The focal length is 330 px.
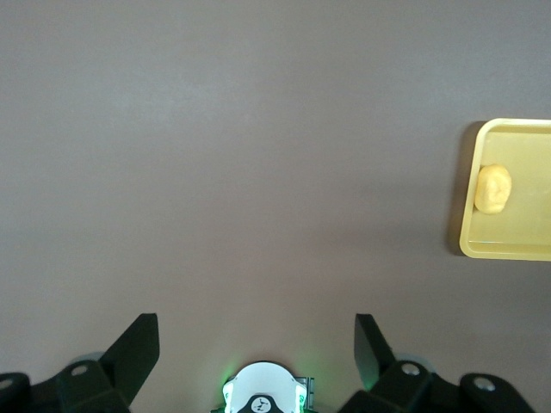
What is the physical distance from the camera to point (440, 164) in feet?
2.048

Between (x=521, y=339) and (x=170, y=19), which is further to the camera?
(x=521, y=339)

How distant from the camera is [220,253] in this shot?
0.680m

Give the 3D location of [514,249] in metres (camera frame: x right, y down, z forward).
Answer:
(0.458, 0.075, 0.641)

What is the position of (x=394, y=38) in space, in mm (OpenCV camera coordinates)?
(204, -301, 578)

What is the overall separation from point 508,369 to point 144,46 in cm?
97.5

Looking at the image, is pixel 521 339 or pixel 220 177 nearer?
pixel 220 177

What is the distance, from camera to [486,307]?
67.9cm

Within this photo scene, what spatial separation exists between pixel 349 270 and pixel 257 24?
493mm

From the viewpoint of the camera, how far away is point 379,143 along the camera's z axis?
0.619m

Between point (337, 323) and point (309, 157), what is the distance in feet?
1.164

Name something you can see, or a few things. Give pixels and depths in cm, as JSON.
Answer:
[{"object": "tray", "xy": [507, 245], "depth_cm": 64.7}]

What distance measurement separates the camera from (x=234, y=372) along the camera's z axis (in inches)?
29.24

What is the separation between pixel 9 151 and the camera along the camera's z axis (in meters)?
0.651

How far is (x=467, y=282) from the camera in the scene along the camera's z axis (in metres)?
0.670

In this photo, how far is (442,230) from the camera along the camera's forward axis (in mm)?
650

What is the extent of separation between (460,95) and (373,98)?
0.511 feet

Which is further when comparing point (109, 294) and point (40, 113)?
point (109, 294)
